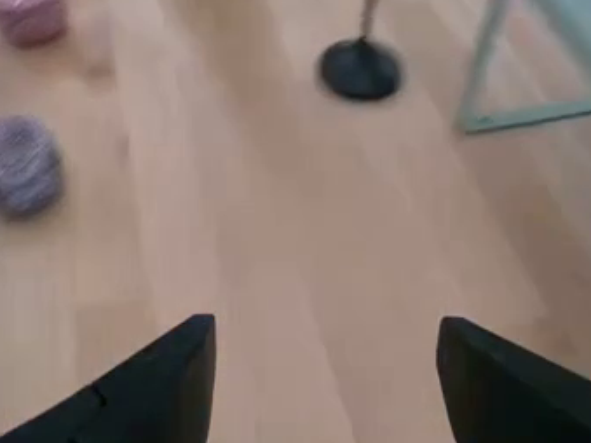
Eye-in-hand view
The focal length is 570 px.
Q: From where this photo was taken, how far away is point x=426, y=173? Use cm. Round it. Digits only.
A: 41
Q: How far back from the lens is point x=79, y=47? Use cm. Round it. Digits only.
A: 48
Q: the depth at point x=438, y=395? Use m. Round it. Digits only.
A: 0.32
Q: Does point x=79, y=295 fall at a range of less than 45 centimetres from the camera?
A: Yes.
